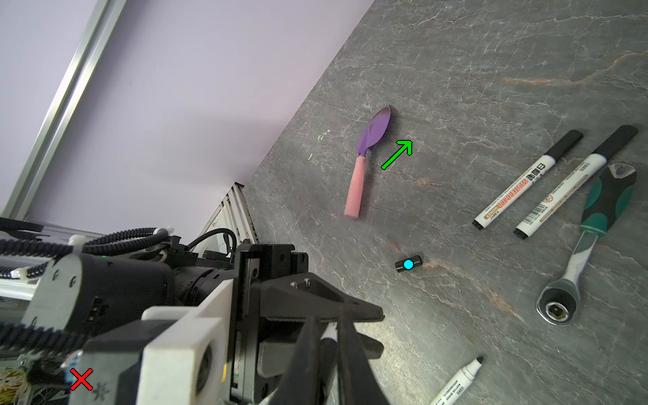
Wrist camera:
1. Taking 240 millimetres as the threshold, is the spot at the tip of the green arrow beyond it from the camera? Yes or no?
Yes.
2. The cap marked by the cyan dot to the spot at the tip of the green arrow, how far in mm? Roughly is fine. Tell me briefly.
About 182 millimetres, straight-line.
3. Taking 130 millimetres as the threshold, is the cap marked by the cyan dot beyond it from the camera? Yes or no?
Yes.
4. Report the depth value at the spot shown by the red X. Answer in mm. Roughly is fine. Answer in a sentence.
Its depth is about 82 millimetres.
